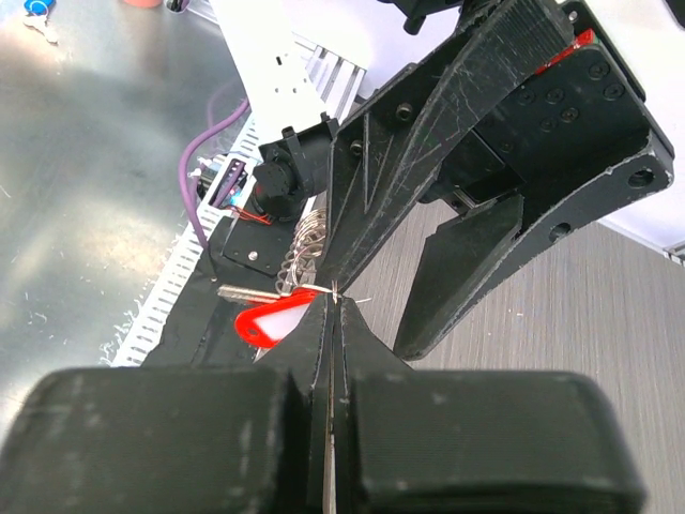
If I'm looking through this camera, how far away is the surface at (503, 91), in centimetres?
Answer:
The depth is 13.1 centimetres.
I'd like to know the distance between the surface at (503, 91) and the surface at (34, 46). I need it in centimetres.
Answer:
Estimated: 61.0 centimetres.
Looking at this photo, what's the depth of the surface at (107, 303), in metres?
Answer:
Roughly 0.421 metres from the viewpoint.
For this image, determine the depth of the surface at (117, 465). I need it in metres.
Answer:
About 0.030 metres.
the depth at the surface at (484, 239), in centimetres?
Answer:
Close to 17.2 centimetres.
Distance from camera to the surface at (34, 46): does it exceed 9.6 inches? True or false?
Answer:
True.
